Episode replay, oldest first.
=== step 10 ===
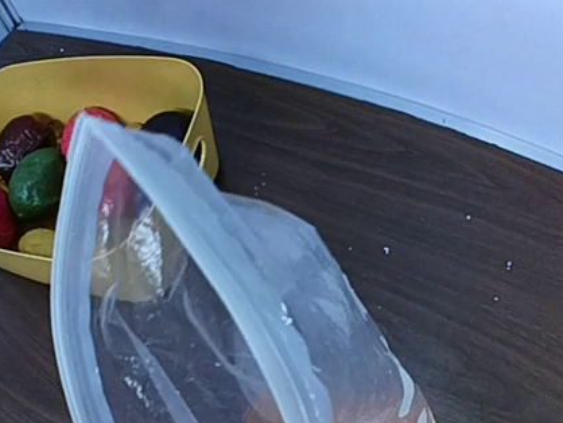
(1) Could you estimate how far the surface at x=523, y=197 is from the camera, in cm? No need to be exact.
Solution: 40 centimetres
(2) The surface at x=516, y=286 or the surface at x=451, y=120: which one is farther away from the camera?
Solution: the surface at x=451, y=120
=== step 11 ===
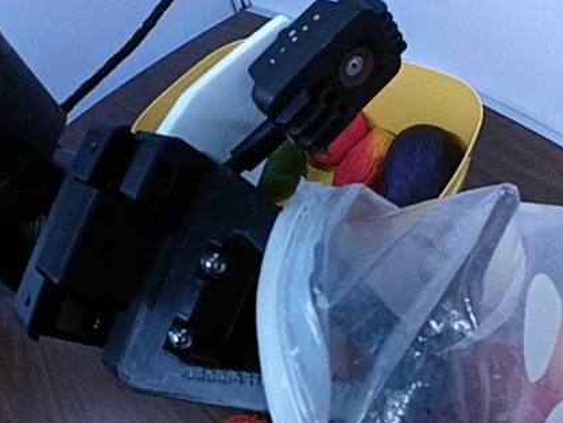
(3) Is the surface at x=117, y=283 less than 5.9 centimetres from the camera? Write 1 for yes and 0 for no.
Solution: 0
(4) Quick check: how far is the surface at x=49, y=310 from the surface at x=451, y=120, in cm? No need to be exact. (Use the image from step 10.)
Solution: 46 centimetres
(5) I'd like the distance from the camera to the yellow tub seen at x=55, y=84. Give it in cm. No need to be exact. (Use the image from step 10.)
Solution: 45 centimetres
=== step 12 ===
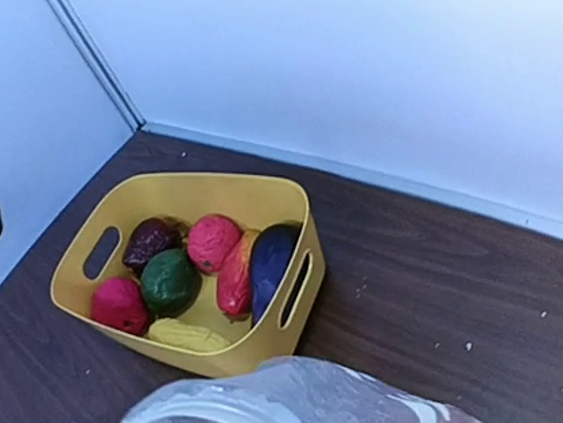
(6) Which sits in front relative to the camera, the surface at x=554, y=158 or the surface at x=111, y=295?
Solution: the surface at x=554, y=158
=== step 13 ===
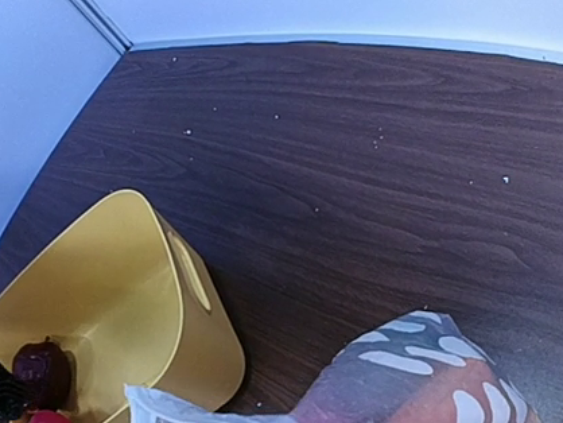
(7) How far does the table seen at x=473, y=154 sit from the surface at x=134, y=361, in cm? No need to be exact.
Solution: 40 centimetres
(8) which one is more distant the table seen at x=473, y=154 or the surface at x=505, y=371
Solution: the table seen at x=473, y=154
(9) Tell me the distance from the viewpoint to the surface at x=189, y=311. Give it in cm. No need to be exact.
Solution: 32 centimetres
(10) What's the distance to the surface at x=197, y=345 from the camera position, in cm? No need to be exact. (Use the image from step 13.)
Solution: 33 centimetres
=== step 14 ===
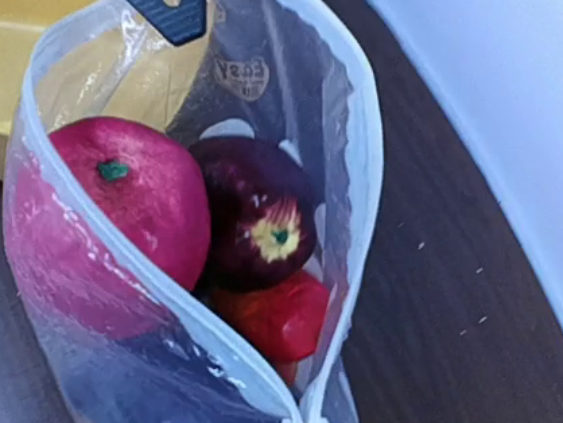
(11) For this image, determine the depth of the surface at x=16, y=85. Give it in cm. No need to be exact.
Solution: 39 centimetres
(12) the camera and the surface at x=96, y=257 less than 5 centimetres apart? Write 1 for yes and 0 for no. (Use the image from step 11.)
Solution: 0
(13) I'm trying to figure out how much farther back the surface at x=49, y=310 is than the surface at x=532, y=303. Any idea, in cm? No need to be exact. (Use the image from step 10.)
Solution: 7 centimetres
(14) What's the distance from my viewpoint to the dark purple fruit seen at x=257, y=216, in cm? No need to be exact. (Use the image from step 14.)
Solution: 16 centimetres
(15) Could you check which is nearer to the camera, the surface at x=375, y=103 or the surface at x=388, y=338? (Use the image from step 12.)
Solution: the surface at x=388, y=338
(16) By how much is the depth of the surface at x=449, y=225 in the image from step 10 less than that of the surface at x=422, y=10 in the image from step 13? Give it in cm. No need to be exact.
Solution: 8 centimetres
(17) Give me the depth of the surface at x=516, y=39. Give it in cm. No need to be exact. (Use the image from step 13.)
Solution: 44 centimetres
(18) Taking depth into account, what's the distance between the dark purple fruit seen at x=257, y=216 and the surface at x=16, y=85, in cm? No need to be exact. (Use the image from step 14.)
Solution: 37 centimetres
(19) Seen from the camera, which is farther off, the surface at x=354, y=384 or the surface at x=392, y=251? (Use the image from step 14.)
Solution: the surface at x=392, y=251
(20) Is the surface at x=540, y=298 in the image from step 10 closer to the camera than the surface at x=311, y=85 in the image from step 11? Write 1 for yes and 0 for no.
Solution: 0
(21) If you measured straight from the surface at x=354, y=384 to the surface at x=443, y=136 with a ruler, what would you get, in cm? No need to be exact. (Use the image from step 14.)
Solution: 34 centimetres
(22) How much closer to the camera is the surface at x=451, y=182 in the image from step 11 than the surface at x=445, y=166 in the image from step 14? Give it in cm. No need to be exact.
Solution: 23 centimetres
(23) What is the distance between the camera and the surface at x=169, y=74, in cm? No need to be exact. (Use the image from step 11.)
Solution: 74 centimetres
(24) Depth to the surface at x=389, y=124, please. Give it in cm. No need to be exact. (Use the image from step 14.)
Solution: 54 centimetres
